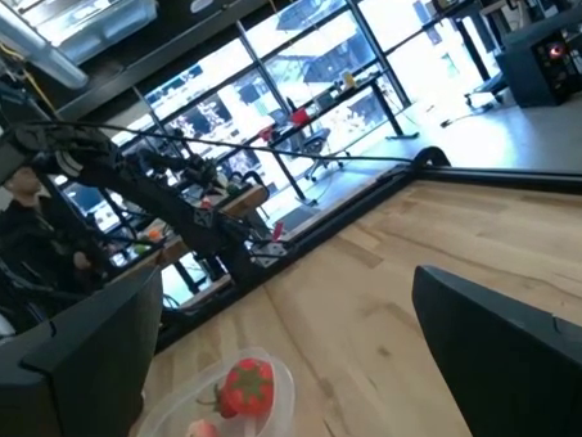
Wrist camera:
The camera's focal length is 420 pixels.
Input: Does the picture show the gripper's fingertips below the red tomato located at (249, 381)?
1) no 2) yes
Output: 1)
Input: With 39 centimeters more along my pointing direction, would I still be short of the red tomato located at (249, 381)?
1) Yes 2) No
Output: 2)
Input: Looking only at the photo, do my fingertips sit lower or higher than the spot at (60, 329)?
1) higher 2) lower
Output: 1)
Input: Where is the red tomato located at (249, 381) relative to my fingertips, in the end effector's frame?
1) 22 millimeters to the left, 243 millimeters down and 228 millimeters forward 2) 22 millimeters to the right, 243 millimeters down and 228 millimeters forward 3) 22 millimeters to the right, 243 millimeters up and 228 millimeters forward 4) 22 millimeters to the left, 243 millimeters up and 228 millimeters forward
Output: 1)
